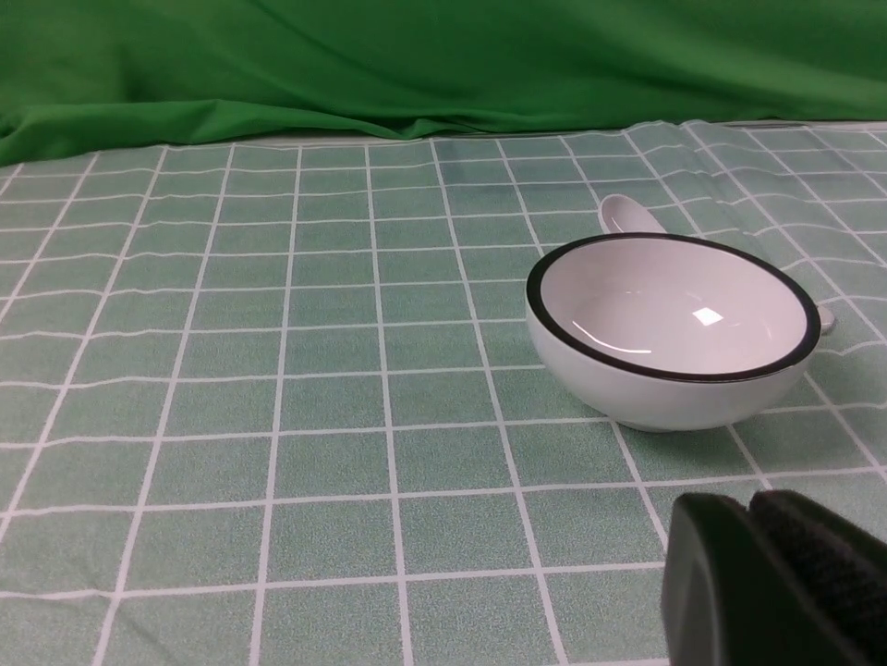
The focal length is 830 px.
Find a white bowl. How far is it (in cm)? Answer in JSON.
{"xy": [674, 329], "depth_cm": 36.8}
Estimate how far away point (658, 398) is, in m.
0.299
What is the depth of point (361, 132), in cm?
62.6
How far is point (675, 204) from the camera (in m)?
0.524
